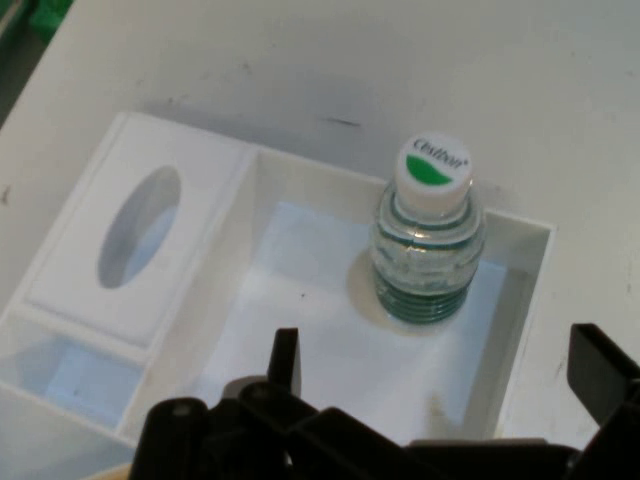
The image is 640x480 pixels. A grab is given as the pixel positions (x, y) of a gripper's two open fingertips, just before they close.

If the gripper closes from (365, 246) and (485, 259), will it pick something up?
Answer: No

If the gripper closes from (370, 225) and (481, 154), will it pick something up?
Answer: Yes

